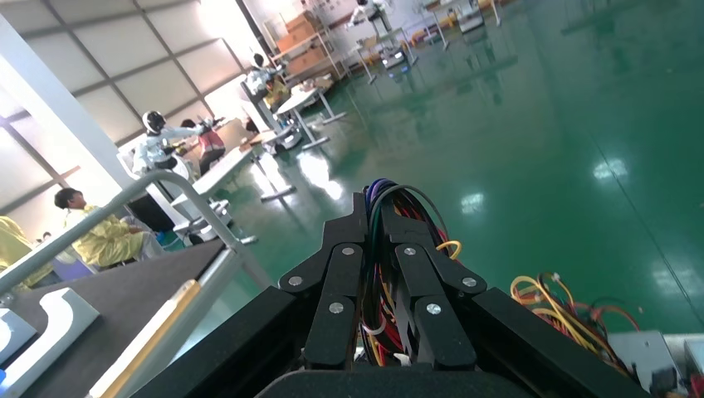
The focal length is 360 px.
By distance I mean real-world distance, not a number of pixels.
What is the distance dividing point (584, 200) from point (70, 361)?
7.653 ft

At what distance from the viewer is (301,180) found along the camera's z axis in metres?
4.55

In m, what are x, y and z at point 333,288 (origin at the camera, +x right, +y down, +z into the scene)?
(-0.005, 0.024, 0.102)

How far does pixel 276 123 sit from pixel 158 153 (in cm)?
237.0

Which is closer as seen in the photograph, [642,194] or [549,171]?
[642,194]

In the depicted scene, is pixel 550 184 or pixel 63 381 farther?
pixel 550 184

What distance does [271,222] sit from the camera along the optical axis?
394.6 cm

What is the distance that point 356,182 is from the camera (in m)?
3.73

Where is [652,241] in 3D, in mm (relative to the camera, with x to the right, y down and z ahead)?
(1368, 175, 1630)

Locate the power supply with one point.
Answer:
(381, 189)

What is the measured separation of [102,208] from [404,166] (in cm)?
304.6

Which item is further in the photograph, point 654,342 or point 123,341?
point 123,341

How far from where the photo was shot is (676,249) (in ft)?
5.09

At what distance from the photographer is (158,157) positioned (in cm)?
382.0

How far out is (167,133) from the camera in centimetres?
395.2

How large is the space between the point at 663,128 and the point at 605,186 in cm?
58.8

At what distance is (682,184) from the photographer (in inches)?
70.66

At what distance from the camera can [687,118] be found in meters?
2.14
